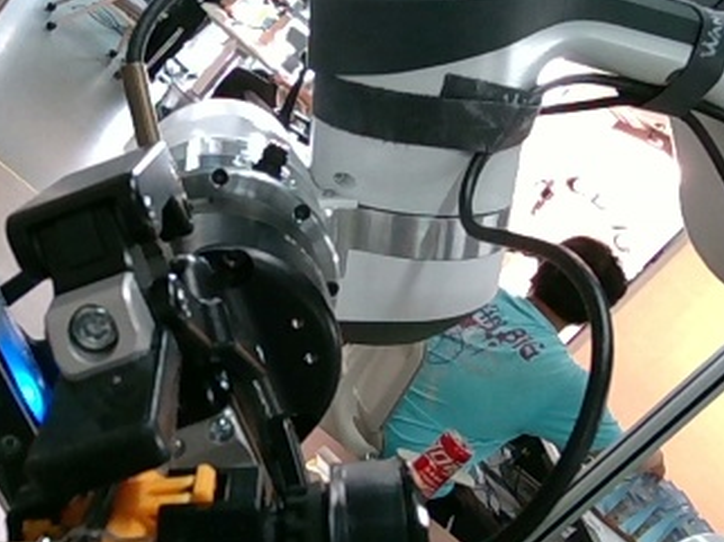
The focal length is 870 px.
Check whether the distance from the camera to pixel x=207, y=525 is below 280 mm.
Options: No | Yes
Yes
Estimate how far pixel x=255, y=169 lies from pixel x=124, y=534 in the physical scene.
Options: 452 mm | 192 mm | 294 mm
192 mm
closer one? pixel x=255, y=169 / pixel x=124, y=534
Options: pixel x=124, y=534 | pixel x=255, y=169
pixel x=124, y=534
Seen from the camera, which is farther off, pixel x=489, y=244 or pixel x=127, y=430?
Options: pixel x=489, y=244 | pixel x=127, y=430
pixel x=489, y=244
